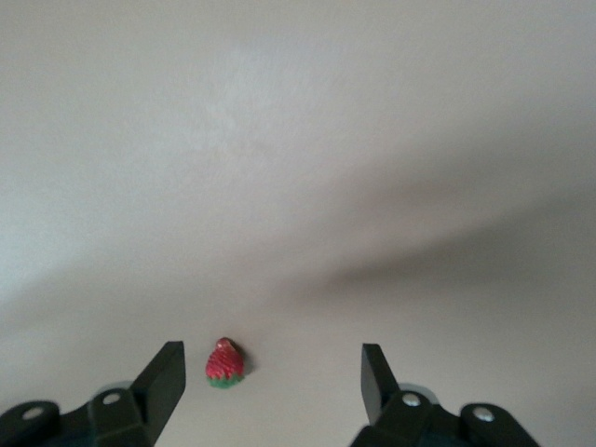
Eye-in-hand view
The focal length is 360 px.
To line the gripper up with the strawberry, it should move 5 cm left and 7 cm down.
Along the gripper's pointing direction, the strawberry lies ahead of the fingertips by 12 cm.
